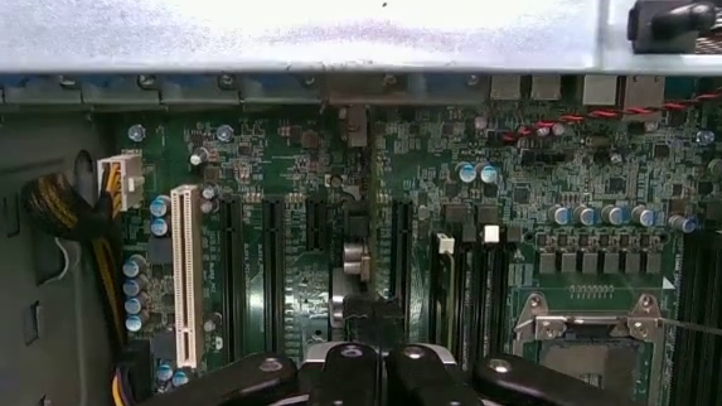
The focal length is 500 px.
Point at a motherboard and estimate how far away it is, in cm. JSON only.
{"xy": [512, 233], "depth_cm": 22.1}
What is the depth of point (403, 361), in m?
0.107
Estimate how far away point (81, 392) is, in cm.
21.5
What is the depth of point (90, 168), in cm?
22.1
